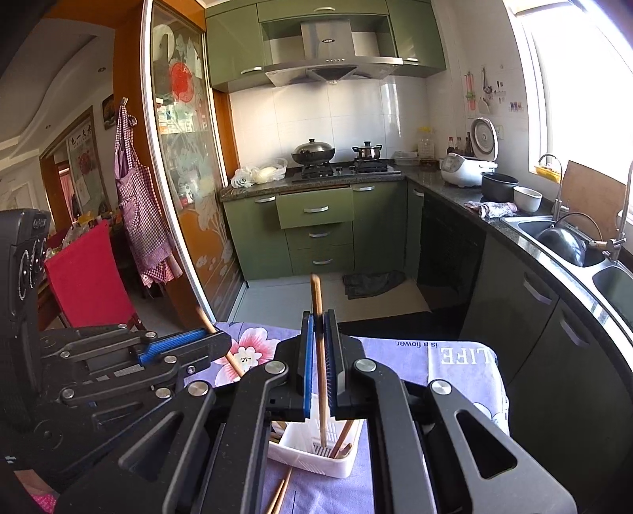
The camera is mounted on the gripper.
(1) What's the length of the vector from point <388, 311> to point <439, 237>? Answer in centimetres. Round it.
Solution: My estimate is 62 cm.
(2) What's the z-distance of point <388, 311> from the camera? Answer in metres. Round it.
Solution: Approximately 1.52 m.
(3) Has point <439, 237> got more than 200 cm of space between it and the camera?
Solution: Nope.
